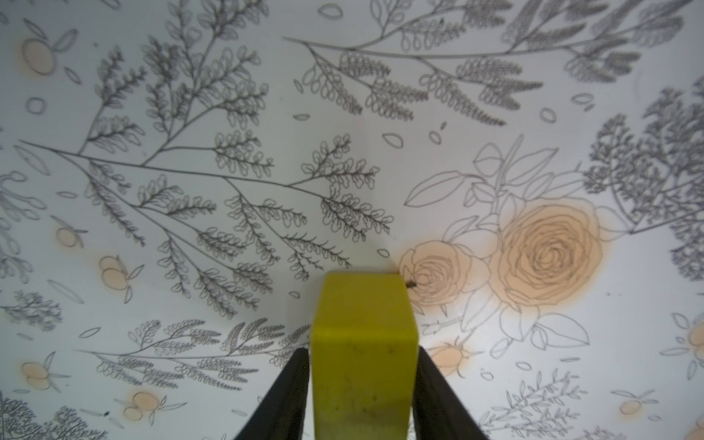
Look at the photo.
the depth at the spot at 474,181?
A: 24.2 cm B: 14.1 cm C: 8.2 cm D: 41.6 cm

C

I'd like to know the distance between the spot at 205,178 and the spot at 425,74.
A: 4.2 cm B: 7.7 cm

B

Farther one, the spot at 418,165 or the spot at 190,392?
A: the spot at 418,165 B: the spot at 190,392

B

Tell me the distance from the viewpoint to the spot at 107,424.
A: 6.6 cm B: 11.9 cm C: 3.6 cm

B

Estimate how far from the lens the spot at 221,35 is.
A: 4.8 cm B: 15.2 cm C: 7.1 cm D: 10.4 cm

C

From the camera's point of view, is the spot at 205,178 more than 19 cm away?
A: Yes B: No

B

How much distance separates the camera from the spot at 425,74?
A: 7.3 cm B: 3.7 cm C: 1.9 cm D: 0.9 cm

A

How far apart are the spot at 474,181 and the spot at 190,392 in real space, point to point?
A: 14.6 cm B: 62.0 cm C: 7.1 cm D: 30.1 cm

A

